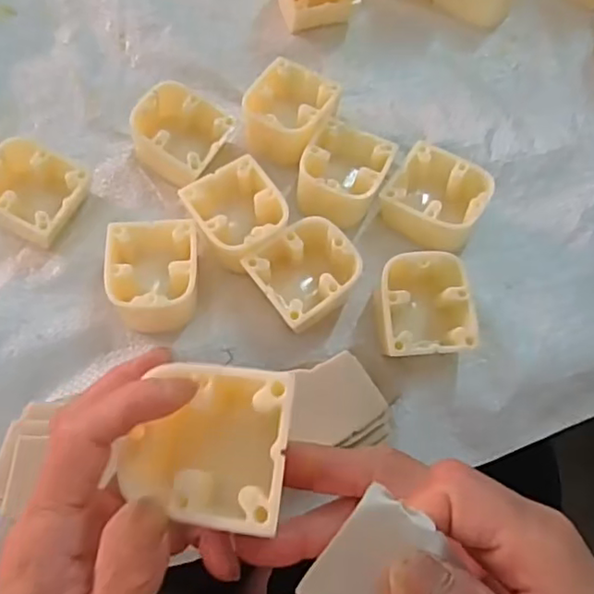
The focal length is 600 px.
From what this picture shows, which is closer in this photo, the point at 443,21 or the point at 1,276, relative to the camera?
the point at 1,276

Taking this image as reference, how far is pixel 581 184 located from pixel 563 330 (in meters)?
0.101

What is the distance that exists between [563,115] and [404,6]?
0.471 feet

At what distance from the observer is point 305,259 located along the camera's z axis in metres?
0.353

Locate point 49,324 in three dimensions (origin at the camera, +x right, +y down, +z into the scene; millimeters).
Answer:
(-141, 15, 332)

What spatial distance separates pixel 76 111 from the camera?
394 millimetres

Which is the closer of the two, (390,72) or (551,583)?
(551,583)

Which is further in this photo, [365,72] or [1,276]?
[365,72]

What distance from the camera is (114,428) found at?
0.184 m

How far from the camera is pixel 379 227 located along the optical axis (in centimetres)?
37.7

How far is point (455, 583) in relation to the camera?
164mm

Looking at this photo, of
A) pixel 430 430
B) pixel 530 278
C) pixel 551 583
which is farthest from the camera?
pixel 530 278

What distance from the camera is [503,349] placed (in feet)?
1.159

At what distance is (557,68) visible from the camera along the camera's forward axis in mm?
435

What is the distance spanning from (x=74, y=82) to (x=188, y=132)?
9.5 cm

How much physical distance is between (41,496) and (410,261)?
0.741ft

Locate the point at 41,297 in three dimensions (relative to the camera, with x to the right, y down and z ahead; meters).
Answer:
(-0.149, 0.000, 0.339)

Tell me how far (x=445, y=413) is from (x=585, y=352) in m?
0.091

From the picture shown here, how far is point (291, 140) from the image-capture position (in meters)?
0.366

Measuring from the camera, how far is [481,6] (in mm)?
439

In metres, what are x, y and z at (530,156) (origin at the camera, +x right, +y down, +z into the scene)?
(0.153, -0.093, 0.397)

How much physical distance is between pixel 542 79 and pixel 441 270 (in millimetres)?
194

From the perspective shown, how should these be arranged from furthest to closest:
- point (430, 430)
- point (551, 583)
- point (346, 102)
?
point (346, 102)
point (430, 430)
point (551, 583)
